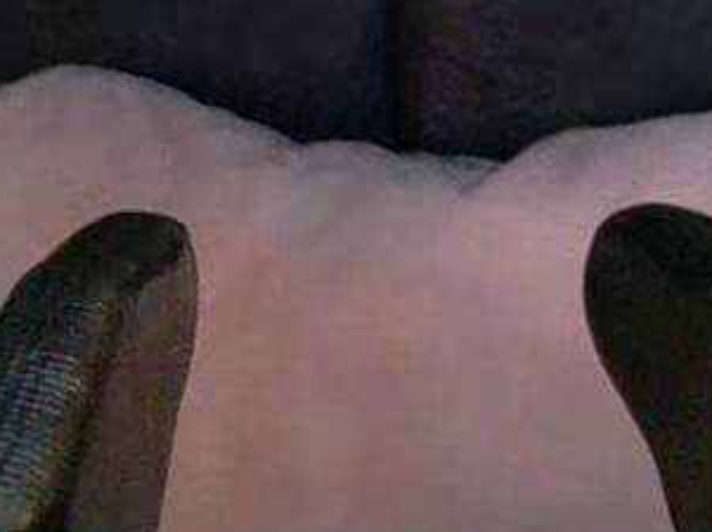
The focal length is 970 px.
distance camera to point (708, 36): 27.7 centimetres
more distant of point (67, 313) / point (311, 301): point (311, 301)
camera-to-point (41, 27) distance: 28.4 centimetres
